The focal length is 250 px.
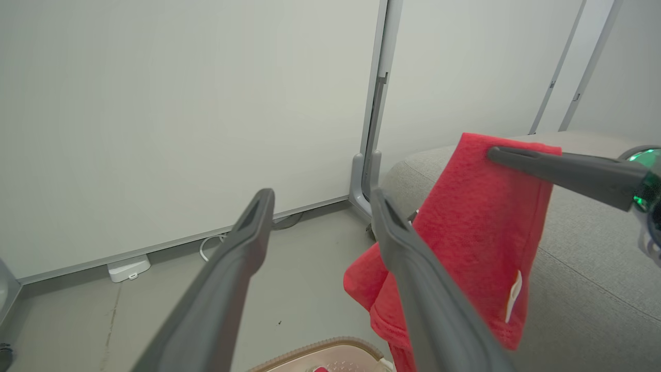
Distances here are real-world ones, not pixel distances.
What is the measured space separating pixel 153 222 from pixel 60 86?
1.136 feet

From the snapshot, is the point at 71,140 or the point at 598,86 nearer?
the point at 71,140

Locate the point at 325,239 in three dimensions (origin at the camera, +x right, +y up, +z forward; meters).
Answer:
(-0.017, -0.202, 0.826)

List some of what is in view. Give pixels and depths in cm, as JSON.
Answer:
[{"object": "small white label", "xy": [514, 294], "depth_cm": 17.3}]

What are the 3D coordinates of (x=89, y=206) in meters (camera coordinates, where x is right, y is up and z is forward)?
(-0.538, -0.064, 0.539)

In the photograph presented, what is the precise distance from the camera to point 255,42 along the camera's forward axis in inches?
22.03

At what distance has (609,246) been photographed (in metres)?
0.325

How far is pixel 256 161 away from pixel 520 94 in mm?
1230

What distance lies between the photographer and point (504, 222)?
0.554 ft

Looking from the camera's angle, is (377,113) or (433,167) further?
(377,113)

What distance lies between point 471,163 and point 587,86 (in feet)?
4.919

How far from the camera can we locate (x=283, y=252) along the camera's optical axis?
767mm

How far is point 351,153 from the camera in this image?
2.769 feet

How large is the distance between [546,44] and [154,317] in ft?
5.615

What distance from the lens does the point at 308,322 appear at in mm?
581

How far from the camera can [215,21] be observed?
0.506m

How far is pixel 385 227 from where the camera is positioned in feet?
0.260

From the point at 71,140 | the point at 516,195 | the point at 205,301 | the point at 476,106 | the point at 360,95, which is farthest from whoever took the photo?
the point at 476,106
